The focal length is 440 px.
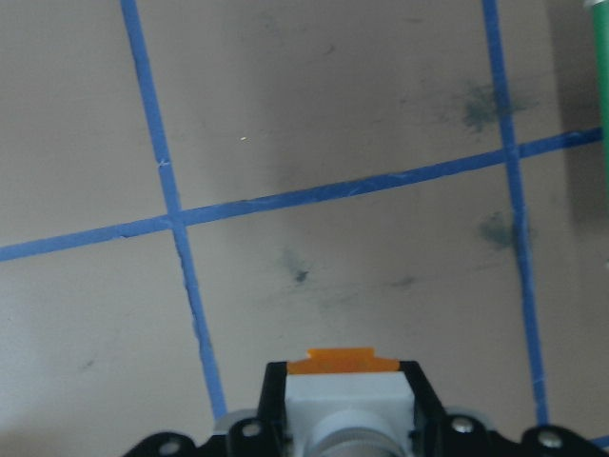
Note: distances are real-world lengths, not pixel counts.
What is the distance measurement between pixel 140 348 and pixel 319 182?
0.586 feet

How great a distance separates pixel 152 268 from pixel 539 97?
303mm

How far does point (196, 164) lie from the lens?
0.308m

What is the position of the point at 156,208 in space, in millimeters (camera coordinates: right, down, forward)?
(-108, -12, 311)

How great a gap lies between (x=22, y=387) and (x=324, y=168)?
273 millimetres

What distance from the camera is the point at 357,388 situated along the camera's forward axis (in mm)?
133

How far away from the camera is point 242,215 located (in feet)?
1.031

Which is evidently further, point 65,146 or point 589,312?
point 589,312

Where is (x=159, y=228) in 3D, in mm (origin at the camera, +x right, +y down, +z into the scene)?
(-107, 2, 312)

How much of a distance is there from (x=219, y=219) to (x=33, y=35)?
173 millimetres

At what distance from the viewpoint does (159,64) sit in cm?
29.9

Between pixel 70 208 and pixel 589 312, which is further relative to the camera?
pixel 589 312

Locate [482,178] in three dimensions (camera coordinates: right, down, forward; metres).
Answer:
(0.126, -0.034, 0.320)

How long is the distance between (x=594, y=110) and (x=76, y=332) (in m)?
0.408

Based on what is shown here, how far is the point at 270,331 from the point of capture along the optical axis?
32.6 centimetres

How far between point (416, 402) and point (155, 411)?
0.263 metres

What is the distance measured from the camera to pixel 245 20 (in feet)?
0.979

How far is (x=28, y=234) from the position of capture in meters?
0.308

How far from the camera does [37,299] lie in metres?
0.314

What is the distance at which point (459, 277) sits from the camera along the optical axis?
32.8cm

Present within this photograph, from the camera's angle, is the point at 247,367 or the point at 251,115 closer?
the point at 251,115
